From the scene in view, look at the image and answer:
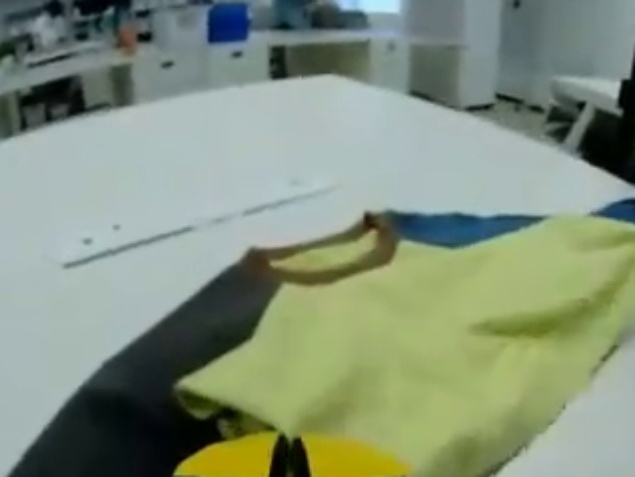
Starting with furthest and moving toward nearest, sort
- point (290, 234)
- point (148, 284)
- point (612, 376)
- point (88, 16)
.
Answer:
point (88, 16) > point (290, 234) > point (148, 284) > point (612, 376)

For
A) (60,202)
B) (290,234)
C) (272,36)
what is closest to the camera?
(290,234)

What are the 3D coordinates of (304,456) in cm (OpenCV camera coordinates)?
(-0.3, 5.4, 9.6)

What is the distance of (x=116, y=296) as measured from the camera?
299 mm

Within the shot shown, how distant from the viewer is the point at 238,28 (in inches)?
88.70

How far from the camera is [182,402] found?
0.210 metres

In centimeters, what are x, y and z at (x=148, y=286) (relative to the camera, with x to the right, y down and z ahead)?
(-13.2, 3.7, 31.2)

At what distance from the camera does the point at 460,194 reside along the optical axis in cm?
46.7

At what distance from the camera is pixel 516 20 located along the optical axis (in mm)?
3739

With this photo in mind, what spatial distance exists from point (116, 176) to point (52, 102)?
13.576 ft

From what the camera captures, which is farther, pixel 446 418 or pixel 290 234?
pixel 290 234

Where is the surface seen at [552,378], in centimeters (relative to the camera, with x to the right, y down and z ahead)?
(14.7, 8.4, 22.3)

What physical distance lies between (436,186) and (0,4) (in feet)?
19.035

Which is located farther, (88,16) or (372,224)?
(88,16)

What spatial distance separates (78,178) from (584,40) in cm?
437.4

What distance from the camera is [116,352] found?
0.249 meters

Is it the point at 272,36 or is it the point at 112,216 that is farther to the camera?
the point at 272,36

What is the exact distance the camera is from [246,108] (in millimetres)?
808

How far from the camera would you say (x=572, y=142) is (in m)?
1.816

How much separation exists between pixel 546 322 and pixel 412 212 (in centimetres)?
20.0

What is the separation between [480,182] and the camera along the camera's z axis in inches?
19.74

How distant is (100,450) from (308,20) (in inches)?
140.23

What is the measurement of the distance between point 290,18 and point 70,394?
11.378 feet
